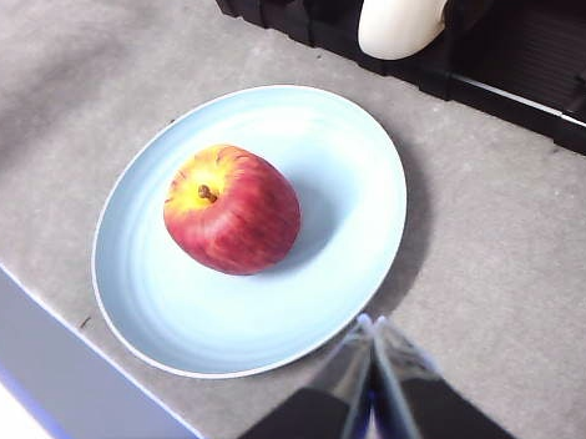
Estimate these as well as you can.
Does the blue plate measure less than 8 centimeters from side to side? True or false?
false

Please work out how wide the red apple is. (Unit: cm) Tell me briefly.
Just about 7.5 centimeters.

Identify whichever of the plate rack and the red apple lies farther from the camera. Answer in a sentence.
The farther one is the plate rack.

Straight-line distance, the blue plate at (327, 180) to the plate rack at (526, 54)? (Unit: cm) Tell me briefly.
approx 16.2 centimeters

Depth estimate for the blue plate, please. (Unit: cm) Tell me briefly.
37.3 centimeters or so.

